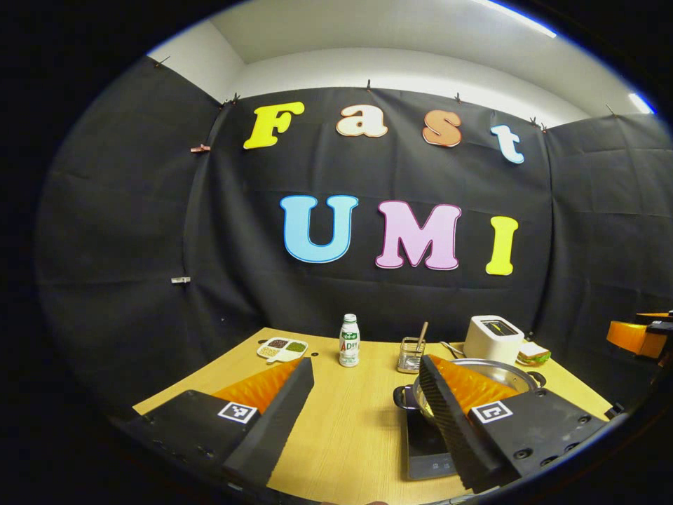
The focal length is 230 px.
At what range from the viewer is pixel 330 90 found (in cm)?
92.5

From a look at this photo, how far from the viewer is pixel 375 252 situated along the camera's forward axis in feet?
2.952

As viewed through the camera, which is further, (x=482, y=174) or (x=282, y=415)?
(x=482, y=174)

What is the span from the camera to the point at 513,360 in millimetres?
427

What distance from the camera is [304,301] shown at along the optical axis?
3.075ft

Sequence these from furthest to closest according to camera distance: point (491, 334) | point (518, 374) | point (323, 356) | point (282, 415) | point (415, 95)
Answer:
point (415, 95), point (323, 356), point (491, 334), point (518, 374), point (282, 415)

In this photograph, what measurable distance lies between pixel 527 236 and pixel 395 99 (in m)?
1.038

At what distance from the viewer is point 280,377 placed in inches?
4.34

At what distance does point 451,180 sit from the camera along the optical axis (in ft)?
2.744

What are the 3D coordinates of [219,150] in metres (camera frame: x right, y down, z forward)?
(-0.643, -0.609, 0.967)

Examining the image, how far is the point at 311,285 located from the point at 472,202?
2.662 feet

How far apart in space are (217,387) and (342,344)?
417 mm

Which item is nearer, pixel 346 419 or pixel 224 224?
pixel 346 419

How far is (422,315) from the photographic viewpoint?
86.5 cm

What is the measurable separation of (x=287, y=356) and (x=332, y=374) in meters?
0.171

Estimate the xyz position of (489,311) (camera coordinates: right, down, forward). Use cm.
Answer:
(69.4, 31.2, 82.2)

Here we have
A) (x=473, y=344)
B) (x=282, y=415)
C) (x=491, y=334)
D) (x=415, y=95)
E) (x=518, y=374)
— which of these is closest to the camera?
(x=282, y=415)

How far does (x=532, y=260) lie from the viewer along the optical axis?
78.4cm

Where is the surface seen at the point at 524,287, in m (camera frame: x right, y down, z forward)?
(0.902, 0.191, 0.793)

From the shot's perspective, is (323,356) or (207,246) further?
(207,246)

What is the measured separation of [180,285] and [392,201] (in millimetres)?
1065

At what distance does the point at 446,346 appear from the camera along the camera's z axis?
72.4 cm

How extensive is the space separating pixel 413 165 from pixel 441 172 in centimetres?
12.9
